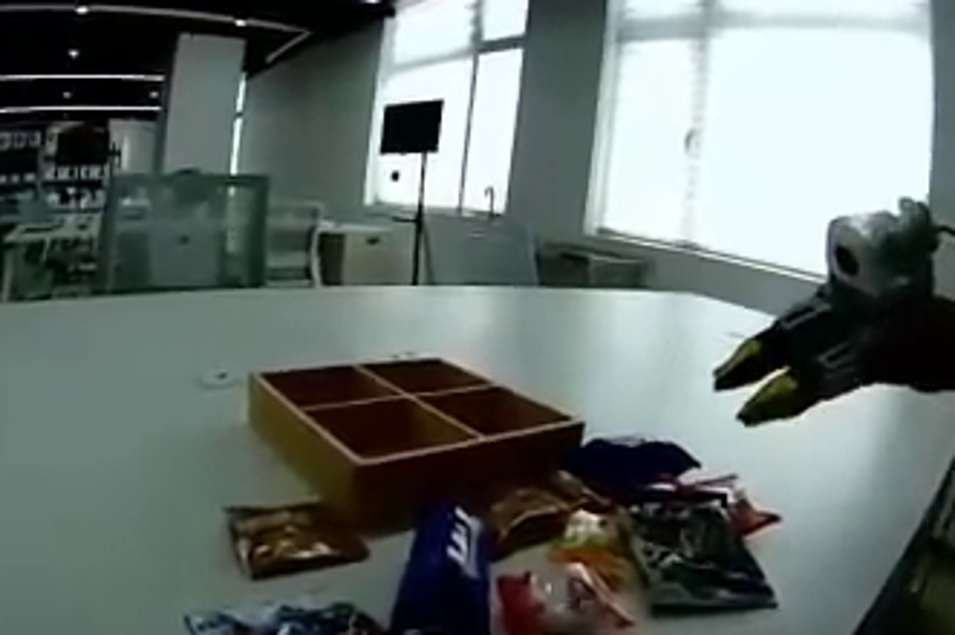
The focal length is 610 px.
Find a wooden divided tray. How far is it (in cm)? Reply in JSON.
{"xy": [379, 463], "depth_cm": 36.6}
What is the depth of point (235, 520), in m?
0.339
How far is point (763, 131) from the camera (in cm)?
227.9
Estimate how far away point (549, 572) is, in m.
0.302
